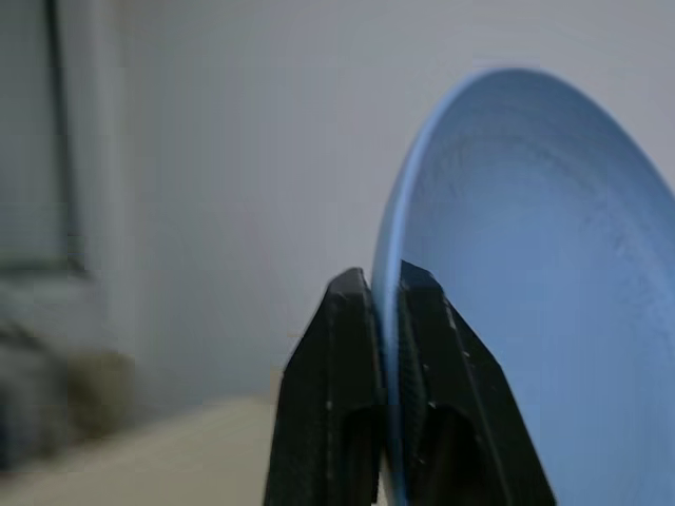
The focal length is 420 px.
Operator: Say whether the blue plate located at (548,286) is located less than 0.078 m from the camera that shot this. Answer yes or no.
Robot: no
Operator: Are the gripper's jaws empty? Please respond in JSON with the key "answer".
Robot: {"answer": "no"}
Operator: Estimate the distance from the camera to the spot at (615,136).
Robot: 0.170 m
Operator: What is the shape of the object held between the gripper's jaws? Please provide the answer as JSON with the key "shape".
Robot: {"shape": "round"}
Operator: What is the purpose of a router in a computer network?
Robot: A router forwards data between different networks, such as a home network and the Internet.
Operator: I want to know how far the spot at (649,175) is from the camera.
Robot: 0.177 m
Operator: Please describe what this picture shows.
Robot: A black gripper holds a light blue plate by its rim in front of a plain pale wall, with a blurred background on the left.
